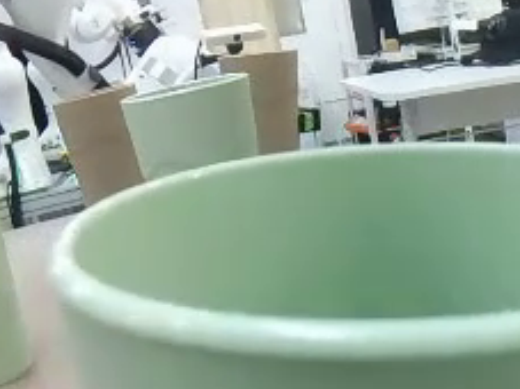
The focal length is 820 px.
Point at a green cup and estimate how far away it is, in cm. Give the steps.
Position in the image: (188, 126)
Endpoints: (132, 139), (252, 111)
Span in the image = √((252 - 132)² + (139 - 111)²) = 123 px
Real span ≈ 8.0 cm
Distance from the camera = focal length · real span / span in the image = 820 · 8.0 / 123 = 53.3 cm
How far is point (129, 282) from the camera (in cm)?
9.8
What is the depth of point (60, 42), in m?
0.94
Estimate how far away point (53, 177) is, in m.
2.40
